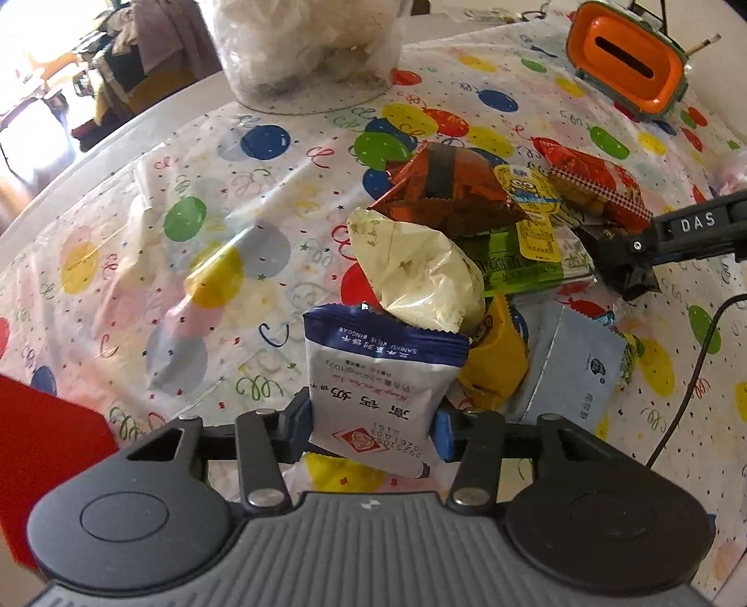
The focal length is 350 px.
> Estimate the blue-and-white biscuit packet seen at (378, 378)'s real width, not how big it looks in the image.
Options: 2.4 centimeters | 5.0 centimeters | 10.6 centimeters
5.0 centimeters
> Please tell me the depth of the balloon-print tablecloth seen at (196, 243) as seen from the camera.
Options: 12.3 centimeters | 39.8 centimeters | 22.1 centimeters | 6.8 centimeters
22.1 centimeters
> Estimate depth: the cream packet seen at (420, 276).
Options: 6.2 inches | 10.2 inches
6.2 inches
